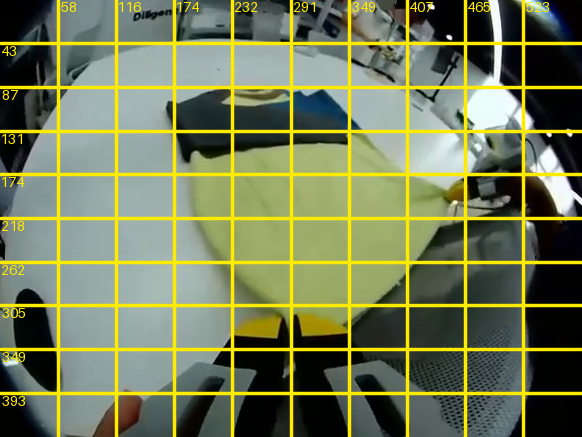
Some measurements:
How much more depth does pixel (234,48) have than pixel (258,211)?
378 millimeters
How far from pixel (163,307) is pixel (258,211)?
133 millimeters
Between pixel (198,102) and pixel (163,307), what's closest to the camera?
pixel (163,307)
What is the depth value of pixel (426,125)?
805 millimeters
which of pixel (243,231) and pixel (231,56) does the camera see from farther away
pixel (231,56)
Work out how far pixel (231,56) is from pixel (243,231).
648 millimeters
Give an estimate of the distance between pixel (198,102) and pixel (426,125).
1024 millimeters
